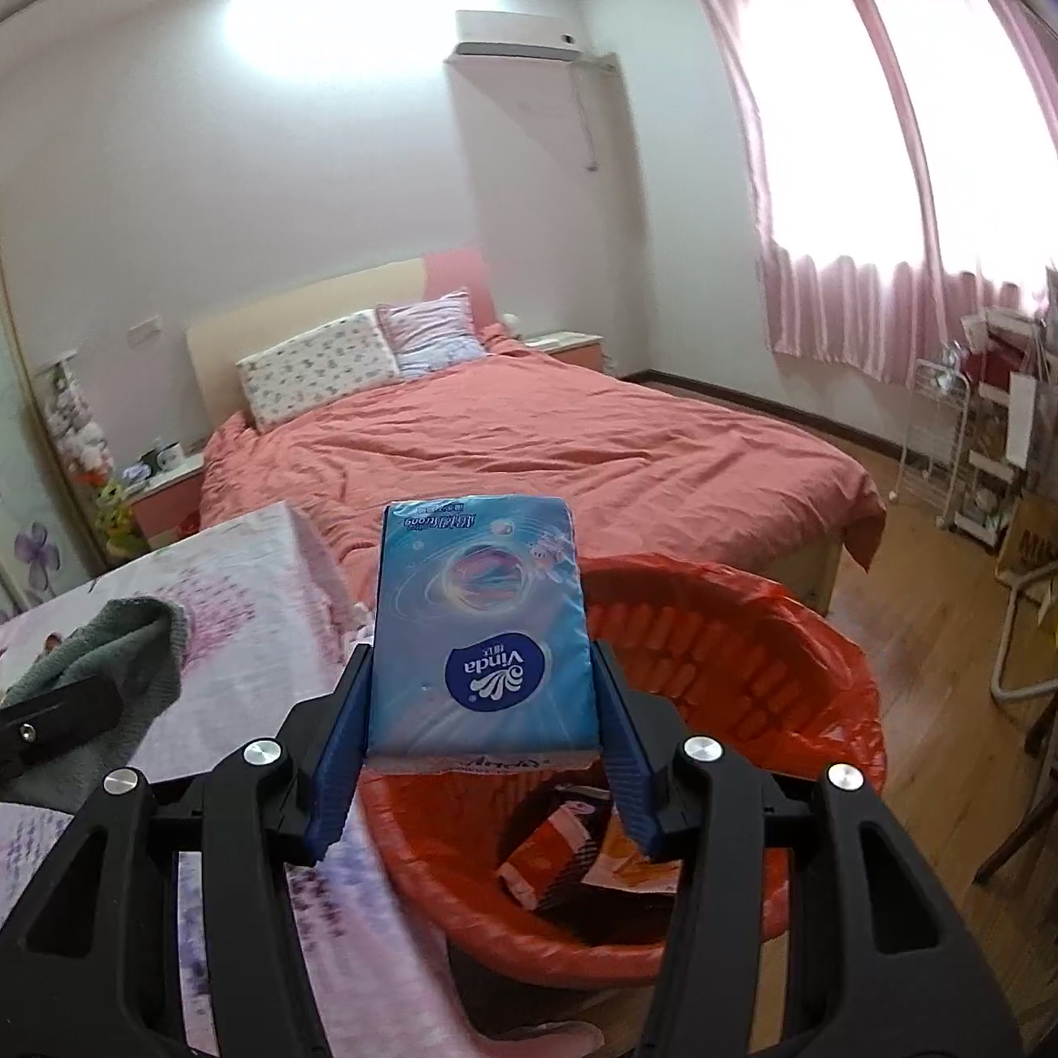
Would the blue tissue pack seen at 483,681 go between two walls 0.07 m apart? -> Yes.
Nearer to camera: the blue tissue pack seen at 483,681, or the orange bag seen at 750,666? -> The blue tissue pack.
